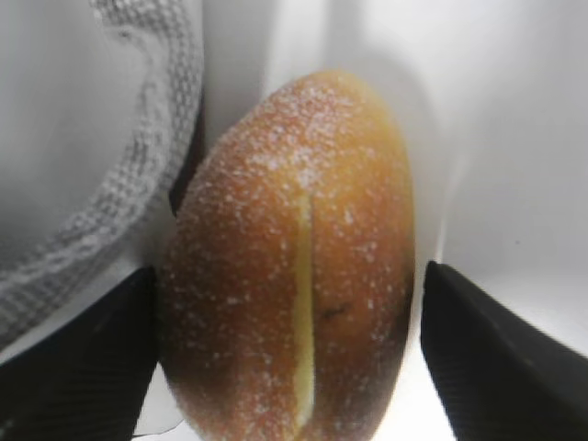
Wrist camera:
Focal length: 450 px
**Question:** Tell me the distance from the camera to point (333,152). (Unit: millimetres)
**Answer:** It's about 102mm away.

**Question:** What distance is point (256,227) from the camera at (millimetres)?
**Answer:** Its depth is about 98mm.

**Question:** Distance from camera to point (537,207): does it exceed 70mm?
**Answer:** Yes.

**Question:** Tell me the distance from the camera to point (270,159). (Unit: millimetres)
**Answer:** The camera is 103mm from point (270,159).

**Question:** is the camera less than 70mm away from point (296,373)
**Answer:** No.

